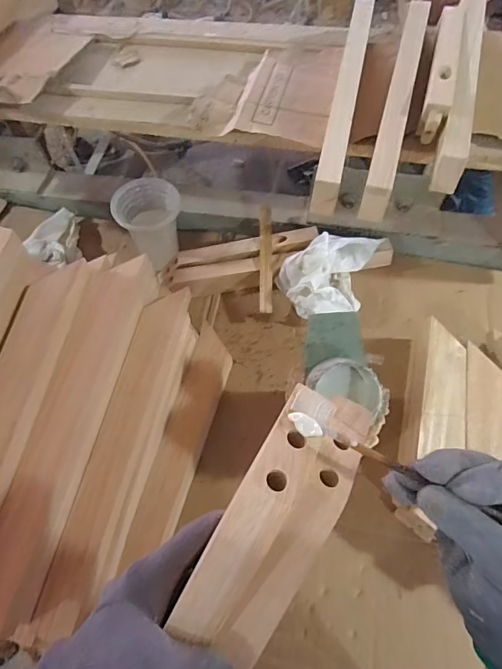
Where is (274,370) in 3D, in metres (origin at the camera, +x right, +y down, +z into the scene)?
(0.040, 0.062, 0.719)

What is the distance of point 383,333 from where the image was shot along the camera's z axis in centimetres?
73.5

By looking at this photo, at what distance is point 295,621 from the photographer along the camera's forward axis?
1.798ft

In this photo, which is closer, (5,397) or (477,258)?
(5,397)

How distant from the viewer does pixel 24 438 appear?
0.45 m

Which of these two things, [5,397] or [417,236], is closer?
[5,397]

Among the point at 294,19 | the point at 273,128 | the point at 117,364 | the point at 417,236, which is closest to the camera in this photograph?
the point at 117,364

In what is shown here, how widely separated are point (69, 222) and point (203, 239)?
0.922 feet

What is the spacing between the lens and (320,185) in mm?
494

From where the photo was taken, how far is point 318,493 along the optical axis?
0.797 feet

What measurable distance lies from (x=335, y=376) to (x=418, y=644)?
356 millimetres

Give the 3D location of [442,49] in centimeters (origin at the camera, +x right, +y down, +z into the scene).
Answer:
(27.0, -40.2, 60.1)

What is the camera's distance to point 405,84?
0.57 metres

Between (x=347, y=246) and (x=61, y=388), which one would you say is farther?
(x=347, y=246)

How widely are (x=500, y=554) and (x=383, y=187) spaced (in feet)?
1.28

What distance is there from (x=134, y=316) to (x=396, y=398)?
1.415ft

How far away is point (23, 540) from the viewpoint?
407mm

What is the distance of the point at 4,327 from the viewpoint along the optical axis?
48.9cm

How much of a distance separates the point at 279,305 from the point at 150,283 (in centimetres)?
25.0

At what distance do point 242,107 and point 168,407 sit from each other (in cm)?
45.6

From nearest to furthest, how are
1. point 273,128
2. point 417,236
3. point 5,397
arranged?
point 5,397, point 273,128, point 417,236

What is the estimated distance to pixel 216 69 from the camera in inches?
28.76

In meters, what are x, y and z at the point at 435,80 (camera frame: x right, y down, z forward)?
(0.245, -0.338, 0.564)
